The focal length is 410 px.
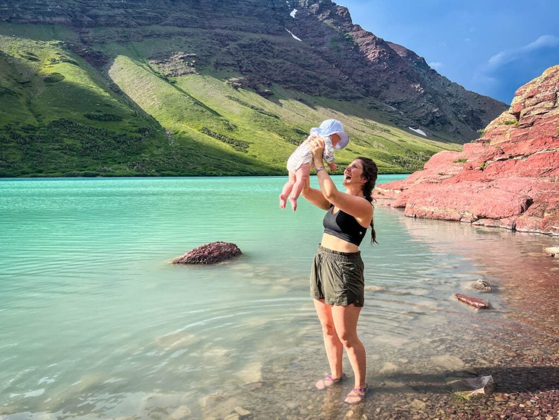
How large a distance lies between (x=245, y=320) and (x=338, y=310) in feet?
13.3

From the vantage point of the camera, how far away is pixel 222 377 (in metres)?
6.26

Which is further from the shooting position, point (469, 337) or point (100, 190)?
point (100, 190)

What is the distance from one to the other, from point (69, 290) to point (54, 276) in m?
1.94

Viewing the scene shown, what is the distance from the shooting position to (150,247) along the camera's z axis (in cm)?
1814

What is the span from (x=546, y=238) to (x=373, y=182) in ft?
60.9

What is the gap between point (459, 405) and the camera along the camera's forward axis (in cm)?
526

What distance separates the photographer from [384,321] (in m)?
8.54

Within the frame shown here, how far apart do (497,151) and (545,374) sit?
28819 millimetres

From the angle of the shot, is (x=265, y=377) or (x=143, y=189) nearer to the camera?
(x=265, y=377)

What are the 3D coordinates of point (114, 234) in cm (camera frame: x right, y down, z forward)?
(-886, 130, 2195)

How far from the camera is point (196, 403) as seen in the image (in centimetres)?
553

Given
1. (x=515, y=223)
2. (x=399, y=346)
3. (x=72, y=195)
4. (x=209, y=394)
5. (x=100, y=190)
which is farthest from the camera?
(x=100, y=190)

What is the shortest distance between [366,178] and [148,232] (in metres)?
19.2

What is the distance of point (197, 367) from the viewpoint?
6.62 m

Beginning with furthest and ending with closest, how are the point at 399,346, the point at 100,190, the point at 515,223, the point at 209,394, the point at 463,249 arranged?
the point at 100,190
the point at 515,223
the point at 463,249
the point at 399,346
the point at 209,394

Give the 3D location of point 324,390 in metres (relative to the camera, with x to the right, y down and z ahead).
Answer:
(0.64, 2.55, 5.77)

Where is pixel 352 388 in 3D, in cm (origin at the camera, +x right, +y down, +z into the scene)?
(103, 253, 581)

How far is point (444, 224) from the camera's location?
85.9 feet

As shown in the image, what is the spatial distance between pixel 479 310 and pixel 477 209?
1916 cm

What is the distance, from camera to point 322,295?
543 centimetres

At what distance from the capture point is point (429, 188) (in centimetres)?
3259

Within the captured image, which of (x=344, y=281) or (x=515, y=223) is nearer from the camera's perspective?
(x=344, y=281)
